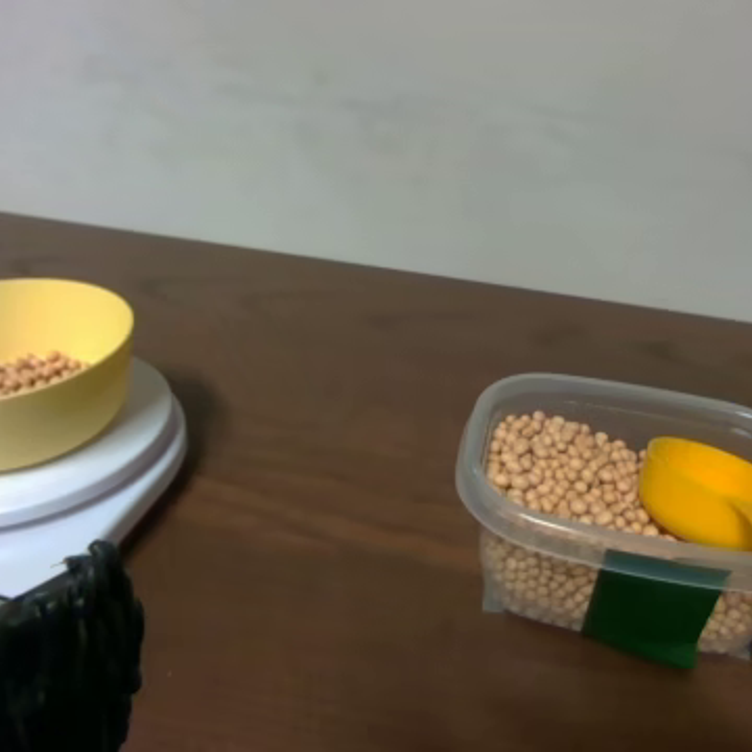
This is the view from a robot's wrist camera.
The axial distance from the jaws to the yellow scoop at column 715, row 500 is 0.154 m.
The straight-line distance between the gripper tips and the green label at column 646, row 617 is 0.202 m.
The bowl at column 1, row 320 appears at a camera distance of 0.345 m.
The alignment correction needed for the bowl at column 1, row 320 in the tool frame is 0.238 m left and 0.048 m down.
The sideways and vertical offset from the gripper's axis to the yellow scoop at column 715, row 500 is 0.100 m right and 0.088 m down.
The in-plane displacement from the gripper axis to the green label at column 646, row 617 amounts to 0.074 m right and 0.131 m down.
